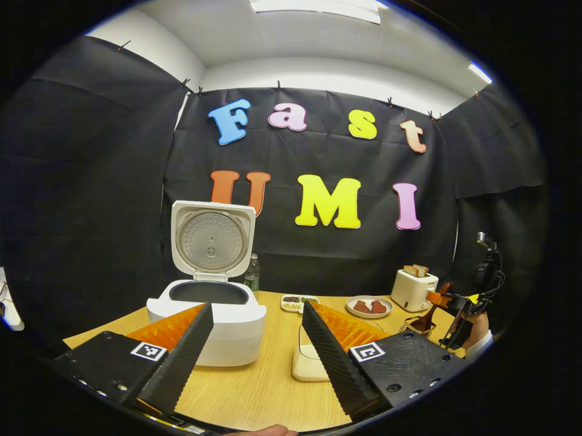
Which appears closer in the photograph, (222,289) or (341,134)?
(222,289)

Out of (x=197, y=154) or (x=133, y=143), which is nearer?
(x=133, y=143)

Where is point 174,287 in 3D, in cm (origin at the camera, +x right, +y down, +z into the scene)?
(-27.8, 19.4, 37.9)

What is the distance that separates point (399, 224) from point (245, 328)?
0.901m

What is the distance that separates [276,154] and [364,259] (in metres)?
0.745

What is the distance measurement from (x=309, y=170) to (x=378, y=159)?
15.46 inches

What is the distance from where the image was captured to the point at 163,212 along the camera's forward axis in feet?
2.777

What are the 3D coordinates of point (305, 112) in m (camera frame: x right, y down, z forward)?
(0.100, -0.673, 0.946)

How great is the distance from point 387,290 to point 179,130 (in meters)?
1.554

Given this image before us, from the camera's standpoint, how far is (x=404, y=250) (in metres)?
0.878

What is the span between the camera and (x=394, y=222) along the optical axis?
899 millimetres

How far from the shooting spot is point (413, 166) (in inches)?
35.06

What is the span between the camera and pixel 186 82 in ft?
2.690

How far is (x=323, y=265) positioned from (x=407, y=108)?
50.44 inches

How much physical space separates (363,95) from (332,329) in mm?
1409

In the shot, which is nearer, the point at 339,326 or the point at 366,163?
the point at 339,326

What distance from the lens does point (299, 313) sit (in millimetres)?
582

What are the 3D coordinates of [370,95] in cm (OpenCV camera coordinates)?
(57.0, -92.7, 97.8)

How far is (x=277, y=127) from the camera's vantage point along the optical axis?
0.938 meters

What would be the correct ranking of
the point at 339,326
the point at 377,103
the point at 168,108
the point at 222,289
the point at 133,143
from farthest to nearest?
the point at 377,103
the point at 168,108
the point at 133,143
the point at 222,289
the point at 339,326

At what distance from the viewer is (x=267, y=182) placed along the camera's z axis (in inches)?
36.23

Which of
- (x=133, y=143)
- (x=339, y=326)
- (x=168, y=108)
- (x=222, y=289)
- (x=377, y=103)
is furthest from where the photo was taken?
(x=377, y=103)

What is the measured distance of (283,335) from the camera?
17.04 inches
